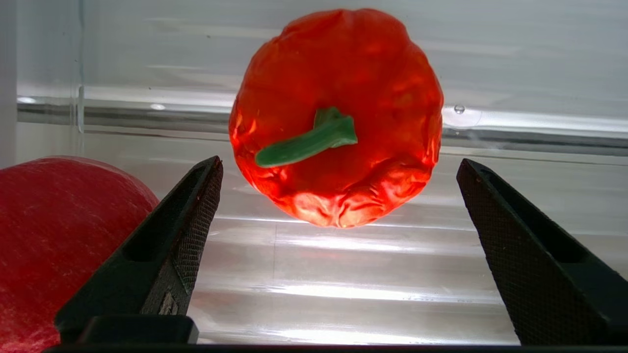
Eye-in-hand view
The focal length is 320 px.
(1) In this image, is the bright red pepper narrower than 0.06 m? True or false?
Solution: False.
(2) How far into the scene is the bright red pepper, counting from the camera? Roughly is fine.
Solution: Approx. 0.09 m.
